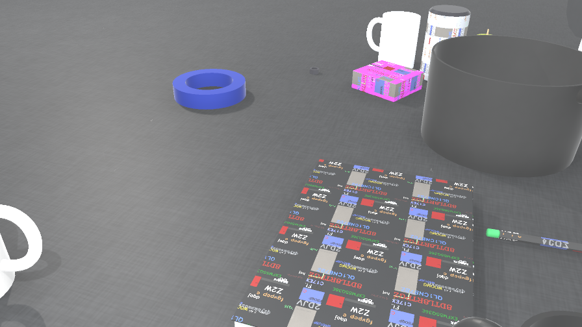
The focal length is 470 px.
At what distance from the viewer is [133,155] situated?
59.7 cm

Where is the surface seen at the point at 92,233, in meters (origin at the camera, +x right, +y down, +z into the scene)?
(-0.194, 0.069, 0.463)

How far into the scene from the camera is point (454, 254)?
407mm

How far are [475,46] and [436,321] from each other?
46.3 cm

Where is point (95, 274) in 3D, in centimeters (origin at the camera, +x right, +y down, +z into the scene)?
(-17.1, 9.8, 41.5)

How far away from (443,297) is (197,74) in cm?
55.8

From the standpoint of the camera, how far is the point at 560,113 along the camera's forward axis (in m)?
0.518

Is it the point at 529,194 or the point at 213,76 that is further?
the point at 213,76

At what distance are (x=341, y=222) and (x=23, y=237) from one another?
1.004ft

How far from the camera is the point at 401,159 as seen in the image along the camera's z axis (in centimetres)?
59.5

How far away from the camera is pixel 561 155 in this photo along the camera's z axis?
1.821 ft

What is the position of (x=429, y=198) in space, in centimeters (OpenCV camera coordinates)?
(14.0, 3.5, 48.0)

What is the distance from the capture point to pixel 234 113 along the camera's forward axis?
2.320ft

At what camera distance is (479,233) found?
469mm

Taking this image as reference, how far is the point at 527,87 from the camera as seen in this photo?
0.504 meters

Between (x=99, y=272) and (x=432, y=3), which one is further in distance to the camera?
(x=432, y=3)

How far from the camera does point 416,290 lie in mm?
370

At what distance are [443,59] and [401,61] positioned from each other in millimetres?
212

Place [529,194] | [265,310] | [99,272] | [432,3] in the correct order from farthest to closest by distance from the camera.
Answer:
[432,3]
[529,194]
[99,272]
[265,310]

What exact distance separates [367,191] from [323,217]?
6.6 cm

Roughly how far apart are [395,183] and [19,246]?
0.376 metres

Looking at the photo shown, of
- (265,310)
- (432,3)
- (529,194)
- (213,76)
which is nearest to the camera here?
(265,310)
